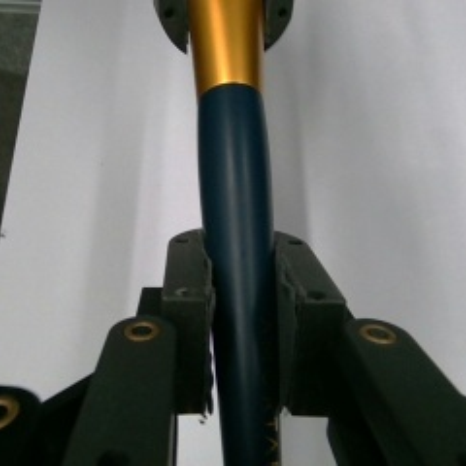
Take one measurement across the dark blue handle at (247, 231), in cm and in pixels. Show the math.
Real size: about 1.5 cm
Opposite edges: (204, 233), (272, 231)
Size in the image = sqrt((272 - 204)^2 + (233 - 231)^2) = 68 px
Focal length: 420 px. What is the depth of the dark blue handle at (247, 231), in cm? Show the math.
Depth = focal length * real size / size in the image = 420 * 1.5 / 68 = 9.3 cm
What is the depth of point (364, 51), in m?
0.25
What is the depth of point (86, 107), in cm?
23.0
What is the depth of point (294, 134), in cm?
22.6
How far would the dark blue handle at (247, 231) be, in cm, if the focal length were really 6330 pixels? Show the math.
Depth = focal length * real size / size in the image = 6330 * 1.5 / 68 = 139.6 cm
